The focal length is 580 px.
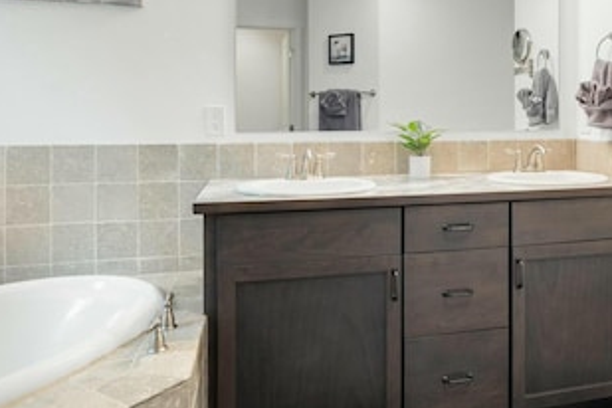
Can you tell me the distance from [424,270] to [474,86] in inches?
39.1

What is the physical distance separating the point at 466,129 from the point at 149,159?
1354 millimetres

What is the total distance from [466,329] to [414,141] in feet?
2.66

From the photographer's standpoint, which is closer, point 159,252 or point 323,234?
point 323,234

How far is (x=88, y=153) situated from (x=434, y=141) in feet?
4.63

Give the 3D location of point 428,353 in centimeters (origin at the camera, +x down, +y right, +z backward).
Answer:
(51, 44, -206)

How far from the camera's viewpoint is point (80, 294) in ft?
7.00

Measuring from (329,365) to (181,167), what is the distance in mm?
970

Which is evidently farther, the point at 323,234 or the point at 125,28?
the point at 125,28

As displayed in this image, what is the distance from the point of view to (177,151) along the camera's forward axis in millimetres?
2410

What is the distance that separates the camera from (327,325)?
2.00m

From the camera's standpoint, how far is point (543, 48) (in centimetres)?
256

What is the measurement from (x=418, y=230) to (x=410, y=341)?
38cm

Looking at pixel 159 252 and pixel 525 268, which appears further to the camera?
pixel 159 252

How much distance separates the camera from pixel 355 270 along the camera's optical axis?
6.51 feet

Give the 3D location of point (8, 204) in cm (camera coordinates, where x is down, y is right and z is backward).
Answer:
(-2, -106, -236)

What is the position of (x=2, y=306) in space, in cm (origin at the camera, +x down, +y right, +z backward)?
(30, -94, -211)

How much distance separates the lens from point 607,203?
206 cm

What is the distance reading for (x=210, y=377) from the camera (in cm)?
197

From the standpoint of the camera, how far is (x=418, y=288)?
6.65 feet

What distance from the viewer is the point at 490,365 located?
2.09 metres
